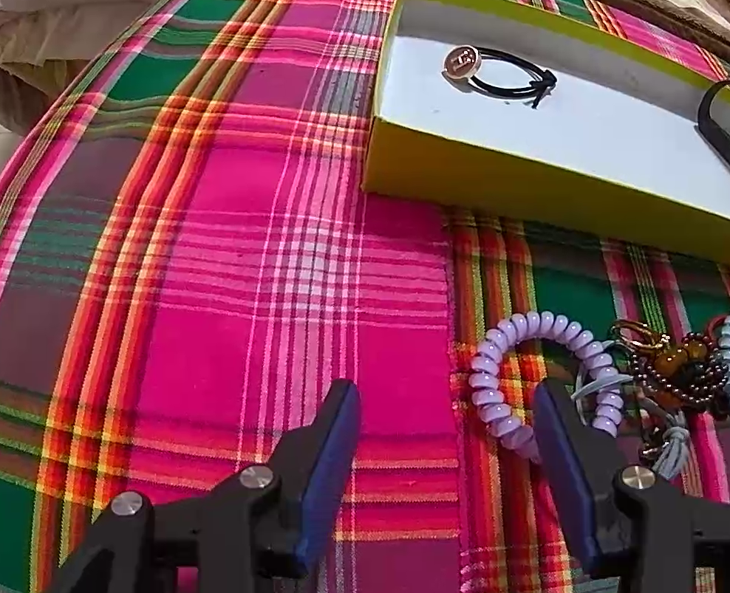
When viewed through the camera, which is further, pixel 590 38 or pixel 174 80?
pixel 590 38

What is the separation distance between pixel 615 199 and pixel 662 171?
9.2cm

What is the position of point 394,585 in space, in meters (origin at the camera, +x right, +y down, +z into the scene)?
(0.004, 0.077, 0.104)

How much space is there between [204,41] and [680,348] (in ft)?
0.87

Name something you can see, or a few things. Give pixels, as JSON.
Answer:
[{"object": "lilac coil bracelet", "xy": [543, 377]}]

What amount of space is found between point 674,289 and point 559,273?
2.40 inches

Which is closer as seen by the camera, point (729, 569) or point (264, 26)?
point (729, 569)

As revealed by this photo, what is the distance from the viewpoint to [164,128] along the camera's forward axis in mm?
173

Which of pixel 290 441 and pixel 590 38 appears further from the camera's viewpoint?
pixel 590 38

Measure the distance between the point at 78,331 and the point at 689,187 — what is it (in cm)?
29.2

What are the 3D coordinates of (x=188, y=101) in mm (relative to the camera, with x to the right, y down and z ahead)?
(-84, -86, 182)

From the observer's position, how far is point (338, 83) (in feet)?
0.66

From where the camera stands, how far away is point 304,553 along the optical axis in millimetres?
70

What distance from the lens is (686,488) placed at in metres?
0.12

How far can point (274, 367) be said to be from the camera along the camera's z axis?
0.13m

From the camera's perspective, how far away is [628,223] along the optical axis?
0.524 feet

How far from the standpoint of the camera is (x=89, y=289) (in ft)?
0.44

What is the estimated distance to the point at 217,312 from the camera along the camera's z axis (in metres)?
0.14
